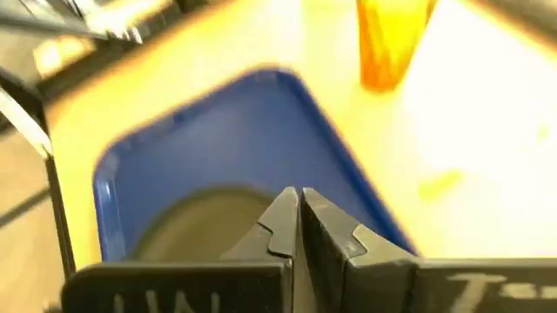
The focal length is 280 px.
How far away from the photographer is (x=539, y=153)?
338 mm

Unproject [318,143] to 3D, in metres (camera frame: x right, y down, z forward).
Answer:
(0.060, -0.020, 0.410)

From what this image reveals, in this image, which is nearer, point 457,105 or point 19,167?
point 457,105

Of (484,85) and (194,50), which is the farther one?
(194,50)

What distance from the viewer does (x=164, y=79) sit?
1.771ft

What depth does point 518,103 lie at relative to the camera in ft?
1.209

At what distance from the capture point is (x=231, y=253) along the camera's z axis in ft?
0.200

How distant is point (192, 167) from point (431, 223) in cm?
34.1

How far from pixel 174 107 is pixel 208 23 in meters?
0.208

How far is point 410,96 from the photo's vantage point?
0.409m

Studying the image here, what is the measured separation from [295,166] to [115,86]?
0.418 meters

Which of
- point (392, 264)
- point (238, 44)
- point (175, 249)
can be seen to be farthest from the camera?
point (238, 44)

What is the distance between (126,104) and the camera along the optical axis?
0.535 m

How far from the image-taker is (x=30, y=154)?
21.36 inches

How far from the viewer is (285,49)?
501 mm

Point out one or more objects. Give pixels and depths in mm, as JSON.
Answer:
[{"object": "plate", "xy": [204, 221], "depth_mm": 382}, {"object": "tray", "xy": [218, 130], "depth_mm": 460}, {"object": "cup", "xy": [392, 39], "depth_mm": 338}]

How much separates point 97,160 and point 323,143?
39.6 cm

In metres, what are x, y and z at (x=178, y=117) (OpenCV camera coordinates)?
(-0.169, -0.067, 0.484)
